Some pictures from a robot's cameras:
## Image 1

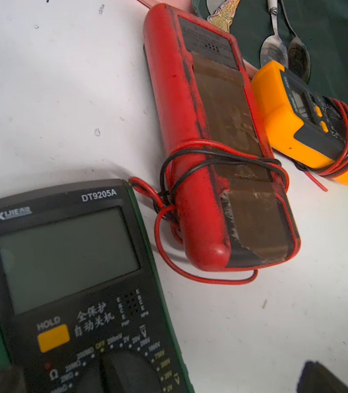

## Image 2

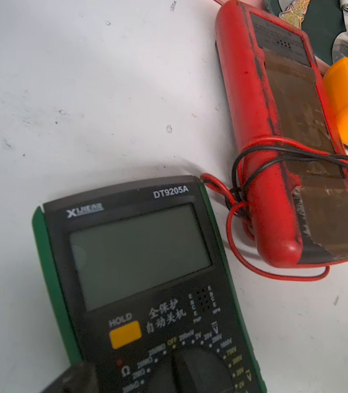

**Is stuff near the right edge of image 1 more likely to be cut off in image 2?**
yes

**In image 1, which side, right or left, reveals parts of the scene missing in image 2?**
right

